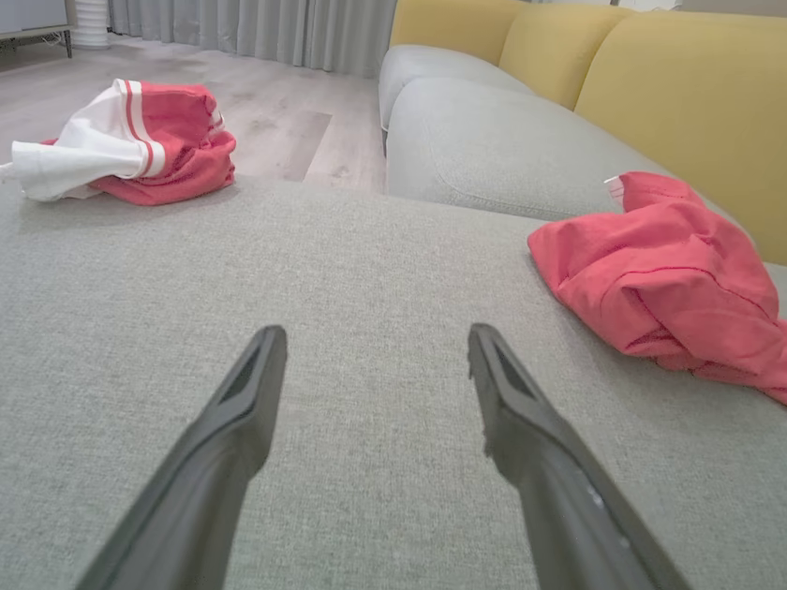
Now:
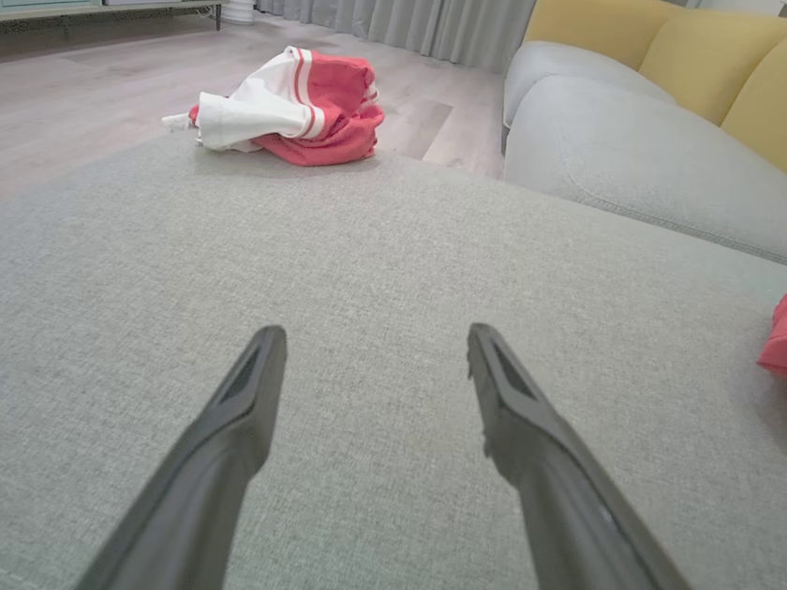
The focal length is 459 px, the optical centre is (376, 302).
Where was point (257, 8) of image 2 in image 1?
[112, 31]
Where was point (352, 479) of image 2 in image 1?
hidden
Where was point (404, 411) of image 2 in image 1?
[269, 472]
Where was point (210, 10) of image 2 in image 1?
[58, 37]
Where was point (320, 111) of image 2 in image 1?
[159, 146]
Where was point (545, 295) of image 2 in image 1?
[413, 310]
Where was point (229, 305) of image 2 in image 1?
[59, 388]
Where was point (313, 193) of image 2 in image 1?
[161, 236]
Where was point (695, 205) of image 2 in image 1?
[556, 189]
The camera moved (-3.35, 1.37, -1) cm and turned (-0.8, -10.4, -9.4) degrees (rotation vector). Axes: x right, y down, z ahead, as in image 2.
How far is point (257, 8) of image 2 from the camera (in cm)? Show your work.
Match in image 1: (112, 31)
Lens distortion: too large to triangulate
Depth by eye ≈ 352.4 cm
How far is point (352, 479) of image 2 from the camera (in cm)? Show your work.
Match in image 1: hidden, so can't triangulate
Depth by eye ≈ 18.6 cm
